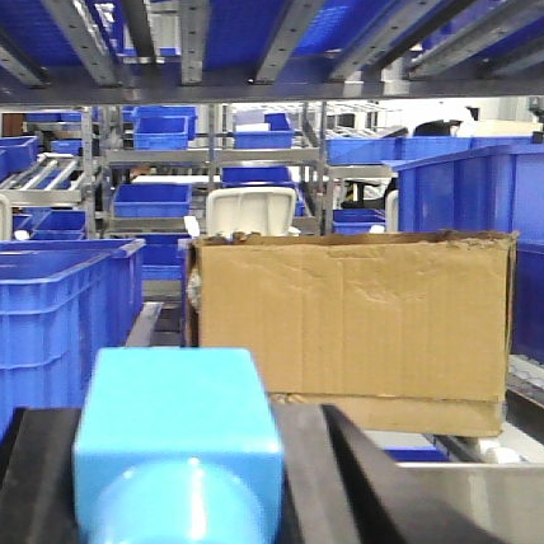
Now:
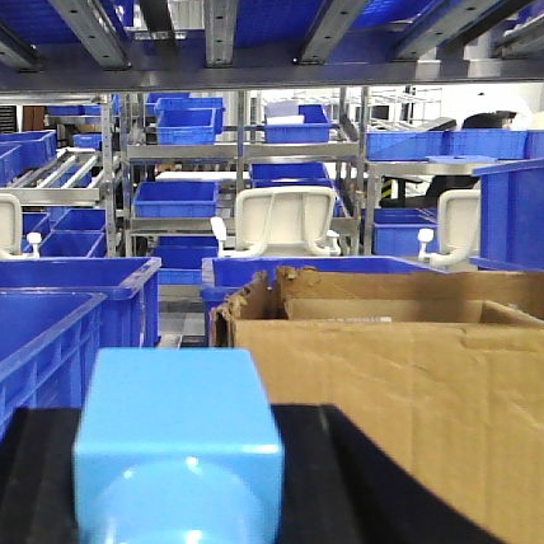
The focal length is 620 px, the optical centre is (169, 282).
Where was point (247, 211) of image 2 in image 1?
[217, 210]
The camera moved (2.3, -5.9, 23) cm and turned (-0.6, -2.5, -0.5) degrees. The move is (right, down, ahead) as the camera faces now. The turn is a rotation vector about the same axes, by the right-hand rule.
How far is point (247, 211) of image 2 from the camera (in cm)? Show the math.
Same point in image 1: (217, 210)
Lens distortion: small
Corrected for the turn = (217, 210) rotated by (0.6, 2.5, 0.5) degrees = (245, 204)
Parallax in y = 204 - 211 = -7 px, too small to triangulate
Depth ≈ 234.5 cm
